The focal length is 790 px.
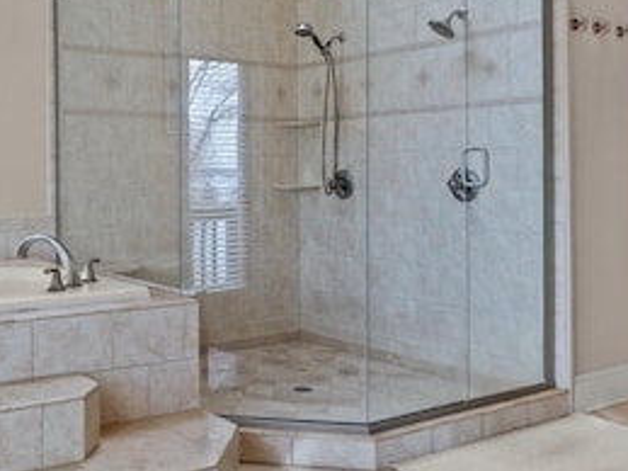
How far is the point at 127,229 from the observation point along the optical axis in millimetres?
3553

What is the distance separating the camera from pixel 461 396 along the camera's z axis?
11.5 ft

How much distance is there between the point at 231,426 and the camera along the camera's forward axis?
2742 millimetres

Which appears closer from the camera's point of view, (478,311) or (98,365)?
(98,365)

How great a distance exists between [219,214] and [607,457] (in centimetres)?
182

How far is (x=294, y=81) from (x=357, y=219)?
80cm

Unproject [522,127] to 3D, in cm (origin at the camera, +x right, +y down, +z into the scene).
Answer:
(89, -49, 376)

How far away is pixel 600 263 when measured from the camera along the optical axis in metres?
3.93

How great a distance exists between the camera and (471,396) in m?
3.52

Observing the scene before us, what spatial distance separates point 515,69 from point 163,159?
5.33ft

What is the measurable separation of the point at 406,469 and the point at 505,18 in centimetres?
202

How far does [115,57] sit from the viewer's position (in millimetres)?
3654

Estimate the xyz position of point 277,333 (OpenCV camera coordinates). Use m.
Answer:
(-0.20, 0.48, 3.97)

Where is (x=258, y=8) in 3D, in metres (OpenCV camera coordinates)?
(-0.28, -1.13, 3.92)

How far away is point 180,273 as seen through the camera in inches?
131

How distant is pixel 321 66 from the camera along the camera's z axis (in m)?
3.99

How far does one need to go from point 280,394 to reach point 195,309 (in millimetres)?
646

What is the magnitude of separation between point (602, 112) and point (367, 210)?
115cm

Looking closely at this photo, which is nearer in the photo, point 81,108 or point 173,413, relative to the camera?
point 173,413

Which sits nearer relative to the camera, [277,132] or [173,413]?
[173,413]

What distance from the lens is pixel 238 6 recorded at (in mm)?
3861
